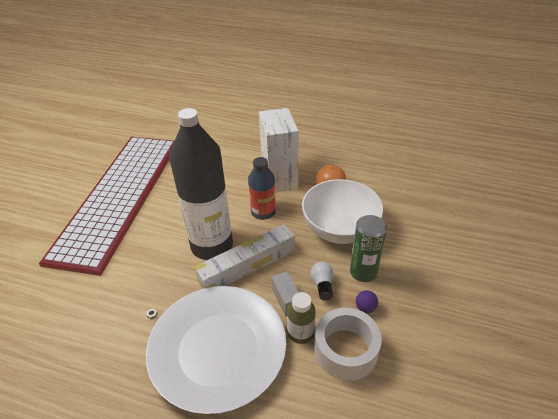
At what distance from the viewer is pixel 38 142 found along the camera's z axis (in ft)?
3.993

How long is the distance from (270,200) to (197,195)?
208 millimetres

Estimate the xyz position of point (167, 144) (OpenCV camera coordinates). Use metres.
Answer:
(-0.284, -0.166, 1.169)

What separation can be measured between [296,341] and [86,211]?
0.548 meters

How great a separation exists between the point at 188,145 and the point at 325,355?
39.6cm

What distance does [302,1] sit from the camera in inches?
74.82

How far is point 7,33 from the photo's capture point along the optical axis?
67.93 inches

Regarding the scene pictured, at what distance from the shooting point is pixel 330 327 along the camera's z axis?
768mm

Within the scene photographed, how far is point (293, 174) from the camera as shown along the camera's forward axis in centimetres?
102.6

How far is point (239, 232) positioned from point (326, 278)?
0.754ft

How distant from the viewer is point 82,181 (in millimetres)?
1096

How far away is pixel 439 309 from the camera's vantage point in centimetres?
82.0

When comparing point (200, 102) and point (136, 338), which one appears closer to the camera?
point (136, 338)

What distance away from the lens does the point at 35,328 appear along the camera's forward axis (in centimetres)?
81.0

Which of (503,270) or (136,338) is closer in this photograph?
(136,338)

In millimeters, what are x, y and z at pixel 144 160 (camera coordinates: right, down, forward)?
(-330, -119, 1121)

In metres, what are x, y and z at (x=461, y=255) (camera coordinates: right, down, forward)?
(0.362, 0.091, 0.909)

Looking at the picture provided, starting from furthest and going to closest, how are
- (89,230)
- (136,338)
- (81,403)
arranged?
(89,230), (136,338), (81,403)

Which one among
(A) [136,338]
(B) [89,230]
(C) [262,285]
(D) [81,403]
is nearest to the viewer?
(D) [81,403]

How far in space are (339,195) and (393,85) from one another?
22.31 inches

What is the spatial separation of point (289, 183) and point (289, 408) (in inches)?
19.62

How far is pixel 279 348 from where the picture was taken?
0.750 meters

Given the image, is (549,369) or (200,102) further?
(200,102)
